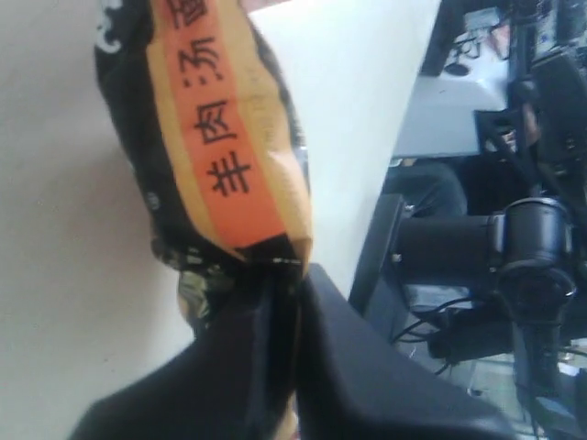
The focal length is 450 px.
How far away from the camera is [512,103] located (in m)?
1.167

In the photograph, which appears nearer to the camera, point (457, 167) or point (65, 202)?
point (65, 202)

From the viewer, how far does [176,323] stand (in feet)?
0.729

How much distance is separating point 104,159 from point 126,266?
0.154 feet

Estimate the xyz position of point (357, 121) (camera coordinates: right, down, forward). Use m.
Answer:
(0.065, -0.078, 0.450)

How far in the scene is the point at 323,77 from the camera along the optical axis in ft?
1.261

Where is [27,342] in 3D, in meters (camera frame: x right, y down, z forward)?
(-0.094, 0.051, 0.162)

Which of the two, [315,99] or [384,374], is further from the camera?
[315,99]

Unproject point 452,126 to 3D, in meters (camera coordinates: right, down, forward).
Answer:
(0.446, -0.203, 1.263)

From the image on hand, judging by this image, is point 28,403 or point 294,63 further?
point 294,63

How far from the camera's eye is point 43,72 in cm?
17.0

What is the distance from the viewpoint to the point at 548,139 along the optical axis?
0.316m

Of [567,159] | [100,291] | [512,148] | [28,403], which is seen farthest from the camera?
[512,148]

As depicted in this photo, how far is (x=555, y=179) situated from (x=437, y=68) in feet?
3.160

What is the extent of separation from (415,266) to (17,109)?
35.4 centimetres

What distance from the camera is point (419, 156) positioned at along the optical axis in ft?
4.369

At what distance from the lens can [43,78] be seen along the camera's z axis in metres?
0.170

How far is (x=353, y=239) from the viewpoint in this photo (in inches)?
17.01

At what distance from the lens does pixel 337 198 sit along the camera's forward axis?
40.2 cm

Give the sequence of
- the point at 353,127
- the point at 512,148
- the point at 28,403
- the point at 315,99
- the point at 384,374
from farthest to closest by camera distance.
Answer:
the point at 512,148
the point at 353,127
the point at 315,99
the point at 28,403
the point at 384,374

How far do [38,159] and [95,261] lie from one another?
0.046 meters

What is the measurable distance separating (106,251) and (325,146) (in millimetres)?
229

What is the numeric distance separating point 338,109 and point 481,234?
16.8cm
